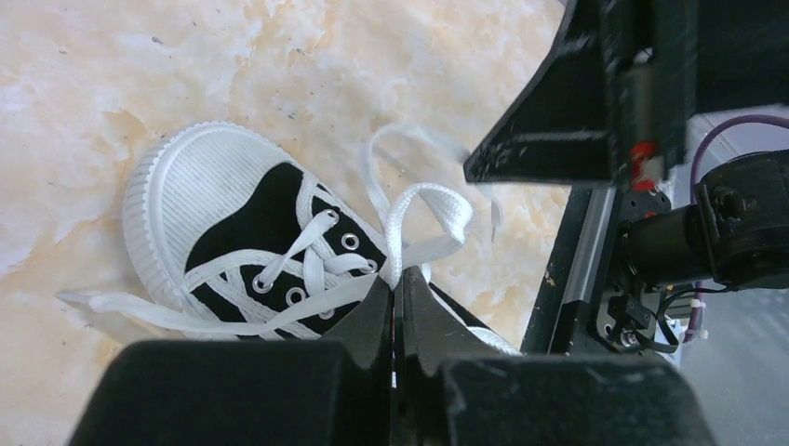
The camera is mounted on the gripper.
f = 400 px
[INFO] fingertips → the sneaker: 7 cm
